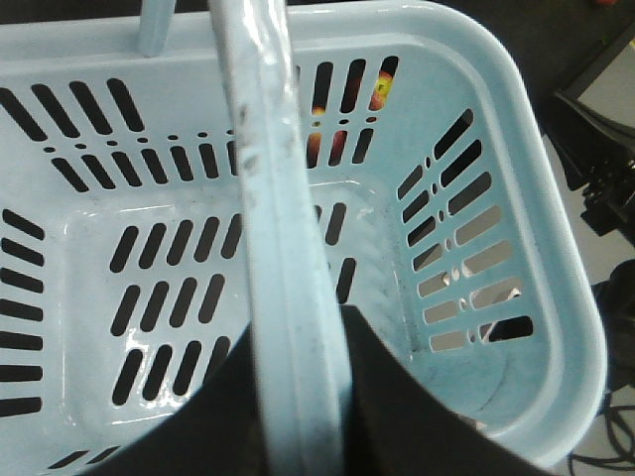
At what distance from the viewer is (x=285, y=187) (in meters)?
0.088

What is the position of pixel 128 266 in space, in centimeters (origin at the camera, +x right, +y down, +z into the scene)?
(-11.7, 3.2, 33.6)

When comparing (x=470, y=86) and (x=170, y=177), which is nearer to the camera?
(x=470, y=86)

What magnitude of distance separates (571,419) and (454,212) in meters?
0.127

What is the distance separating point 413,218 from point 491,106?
0.361 ft

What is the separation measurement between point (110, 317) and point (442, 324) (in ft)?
0.696

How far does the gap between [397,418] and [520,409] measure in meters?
0.152

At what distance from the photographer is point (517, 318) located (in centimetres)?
22.3

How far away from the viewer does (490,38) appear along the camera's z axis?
0.726ft

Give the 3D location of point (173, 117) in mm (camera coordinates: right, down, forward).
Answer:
(-69, -56, 266)

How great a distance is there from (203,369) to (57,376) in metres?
0.089

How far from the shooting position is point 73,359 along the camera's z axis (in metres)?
0.314

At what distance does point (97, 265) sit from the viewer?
1.096 feet

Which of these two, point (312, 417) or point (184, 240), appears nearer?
point (312, 417)

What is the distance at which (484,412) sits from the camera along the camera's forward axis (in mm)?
216

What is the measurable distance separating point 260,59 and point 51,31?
0.159m

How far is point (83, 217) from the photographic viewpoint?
342mm

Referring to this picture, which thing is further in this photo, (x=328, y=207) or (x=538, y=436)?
(x=328, y=207)

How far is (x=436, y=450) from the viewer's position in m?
0.062

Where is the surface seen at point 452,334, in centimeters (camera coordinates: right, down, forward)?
(9.3, 7.0, 29.7)

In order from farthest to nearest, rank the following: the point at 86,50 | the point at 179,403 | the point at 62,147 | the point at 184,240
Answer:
the point at 184,240 > the point at 179,403 > the point at 62,147 > the point at 86,50

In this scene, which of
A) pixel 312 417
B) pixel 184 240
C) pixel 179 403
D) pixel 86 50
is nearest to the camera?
pixel 312 417

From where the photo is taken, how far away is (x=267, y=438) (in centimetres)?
7.8
